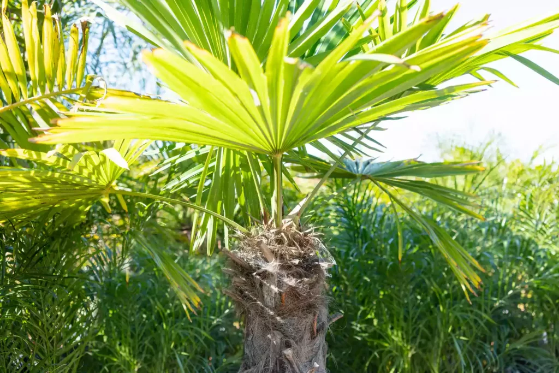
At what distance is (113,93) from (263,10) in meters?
0.40

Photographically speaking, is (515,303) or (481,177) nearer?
(515,303)

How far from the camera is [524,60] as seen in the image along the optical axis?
1054 mm

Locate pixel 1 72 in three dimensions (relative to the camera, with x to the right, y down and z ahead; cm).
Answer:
(-72, -29, 118)

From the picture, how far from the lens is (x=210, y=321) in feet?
6.35

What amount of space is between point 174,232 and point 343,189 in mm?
1355

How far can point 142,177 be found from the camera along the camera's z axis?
1924 millimetres

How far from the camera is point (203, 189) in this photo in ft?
5.51

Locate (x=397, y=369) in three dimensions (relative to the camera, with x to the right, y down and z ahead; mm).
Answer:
(515, 797, 2006)

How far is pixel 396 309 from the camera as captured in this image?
6.24 feet

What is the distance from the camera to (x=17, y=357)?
1.42 m

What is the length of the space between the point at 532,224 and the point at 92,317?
6.44 ft

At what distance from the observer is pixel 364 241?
6.60ft

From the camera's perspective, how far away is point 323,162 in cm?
152

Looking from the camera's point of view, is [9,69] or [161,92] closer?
[9,69]

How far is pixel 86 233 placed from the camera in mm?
1604

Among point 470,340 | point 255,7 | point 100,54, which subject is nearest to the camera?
point 255,7

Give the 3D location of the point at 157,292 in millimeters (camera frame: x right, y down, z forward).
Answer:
(-517, 449, 1950)

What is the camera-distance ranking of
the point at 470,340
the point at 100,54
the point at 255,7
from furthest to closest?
1. the point at 100,54
2. the point at 470,340
3. the point at 255,7

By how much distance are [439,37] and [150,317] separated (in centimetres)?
150

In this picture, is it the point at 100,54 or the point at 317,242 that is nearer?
the point at 317,242

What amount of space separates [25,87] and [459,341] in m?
1.81

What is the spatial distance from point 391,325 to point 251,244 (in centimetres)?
111
